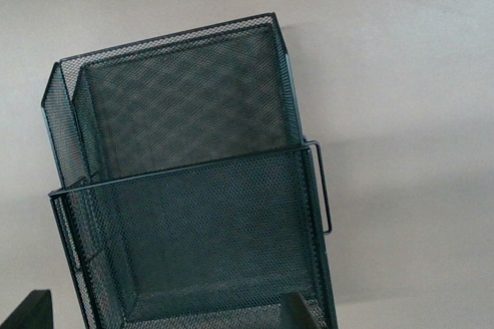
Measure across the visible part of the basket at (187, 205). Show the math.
Real size ≈ 25.2 cm
Edge pixels: (60, 231), (315, 175)
Apparent size = √((315 − 60)² + (231 − 175)²) = 261 px
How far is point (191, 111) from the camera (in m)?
0.494
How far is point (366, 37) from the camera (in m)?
0.460
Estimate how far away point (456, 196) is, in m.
0.480
